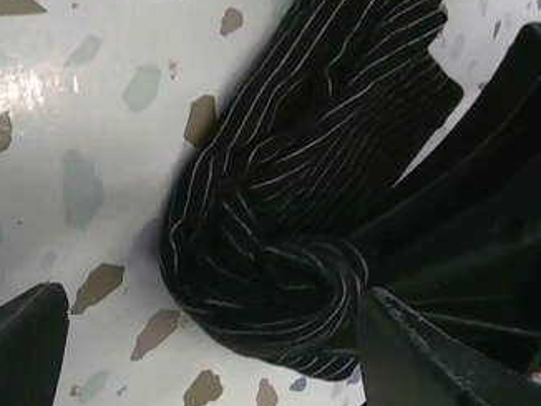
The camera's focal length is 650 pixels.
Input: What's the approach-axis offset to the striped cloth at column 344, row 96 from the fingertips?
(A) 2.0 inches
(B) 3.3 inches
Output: (B)
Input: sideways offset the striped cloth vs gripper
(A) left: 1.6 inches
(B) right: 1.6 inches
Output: (B)
